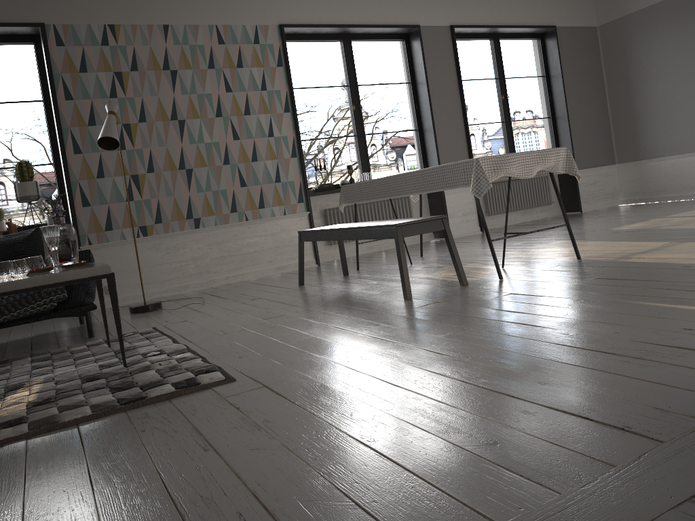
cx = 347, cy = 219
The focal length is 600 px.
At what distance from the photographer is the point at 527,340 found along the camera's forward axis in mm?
2306

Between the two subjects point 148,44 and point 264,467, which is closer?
point 264,467

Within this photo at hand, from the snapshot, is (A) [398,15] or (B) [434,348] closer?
(B) [434,348]

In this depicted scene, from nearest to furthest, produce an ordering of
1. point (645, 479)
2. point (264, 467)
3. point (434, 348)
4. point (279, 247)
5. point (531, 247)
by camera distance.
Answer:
point (645, 479), point (264, 467), point (434, 348), point (531, 247), point (279, 247)

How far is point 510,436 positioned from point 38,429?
1.60 meters

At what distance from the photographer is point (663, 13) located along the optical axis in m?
7.86

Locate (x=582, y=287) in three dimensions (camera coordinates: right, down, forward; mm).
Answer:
(1240, 358, 3165)

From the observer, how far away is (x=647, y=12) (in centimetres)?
805

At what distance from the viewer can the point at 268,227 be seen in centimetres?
628

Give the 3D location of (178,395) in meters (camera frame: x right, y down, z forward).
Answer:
(-0.63, 0.66, 2.26)

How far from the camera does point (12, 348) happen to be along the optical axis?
13.2 ft

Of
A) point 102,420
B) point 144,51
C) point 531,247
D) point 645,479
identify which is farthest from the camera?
point 144,51

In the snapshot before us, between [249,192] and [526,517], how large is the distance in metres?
5.34

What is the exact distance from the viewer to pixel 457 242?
6747 millimetres

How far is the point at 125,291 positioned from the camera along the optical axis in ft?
18.4

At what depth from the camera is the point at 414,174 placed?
14.4 ft

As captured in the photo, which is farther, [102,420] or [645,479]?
[102,420]

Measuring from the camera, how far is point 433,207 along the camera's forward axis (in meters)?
7.50

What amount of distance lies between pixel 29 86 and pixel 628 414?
122ft

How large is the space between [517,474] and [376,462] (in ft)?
1.09

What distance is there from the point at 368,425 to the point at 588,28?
333 inches

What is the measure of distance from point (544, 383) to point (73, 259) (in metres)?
2.50

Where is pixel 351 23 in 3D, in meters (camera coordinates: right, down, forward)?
(0.04, -2.24, 6.85)
